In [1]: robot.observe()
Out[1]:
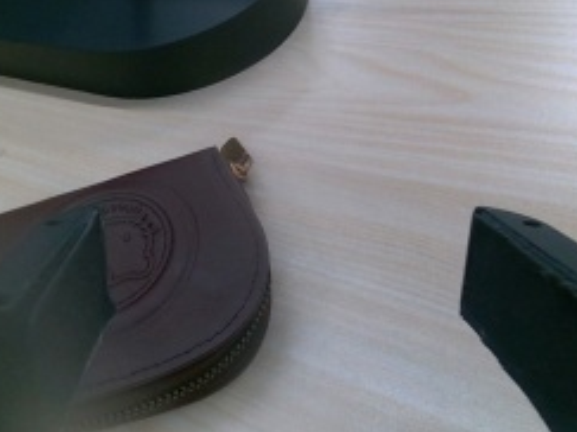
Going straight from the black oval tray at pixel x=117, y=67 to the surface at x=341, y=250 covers fourteen centimetres.
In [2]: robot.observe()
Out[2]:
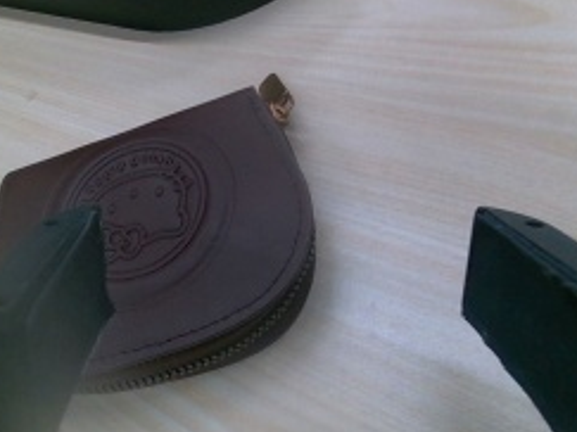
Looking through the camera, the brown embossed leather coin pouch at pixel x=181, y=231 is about fifteen centimetres away.
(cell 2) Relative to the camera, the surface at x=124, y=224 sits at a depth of fifteen centimetres.
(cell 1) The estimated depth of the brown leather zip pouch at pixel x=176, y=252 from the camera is sixteen centimetres.
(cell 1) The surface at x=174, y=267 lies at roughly sixteen centimetres from the camera.
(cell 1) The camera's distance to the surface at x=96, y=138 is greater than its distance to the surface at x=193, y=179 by six centimetres.
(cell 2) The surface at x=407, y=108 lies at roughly nineteen centimetres from the camera.
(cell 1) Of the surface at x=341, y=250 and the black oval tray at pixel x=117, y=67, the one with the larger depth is the black oval tray at pixel x=117, y=67.
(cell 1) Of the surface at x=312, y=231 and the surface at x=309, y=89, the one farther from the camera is the surface at x=309, y=89.
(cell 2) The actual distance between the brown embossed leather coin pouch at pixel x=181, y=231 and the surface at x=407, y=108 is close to nine centimetres.
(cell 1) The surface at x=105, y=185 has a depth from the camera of nineteen centimetres.
